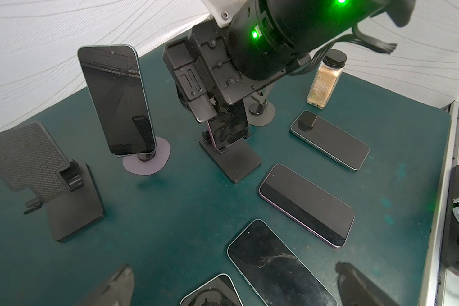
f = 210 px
If the image were cropped to keep only x < width / 2, would the spice jar be cut out? -> yes
Gripper shoves the spice jar sideways, camera view: which way does it go, right or left? -> right
Which side of the image, right or left, is nearer to the diamond-textured plate at <21, 152>? -> left
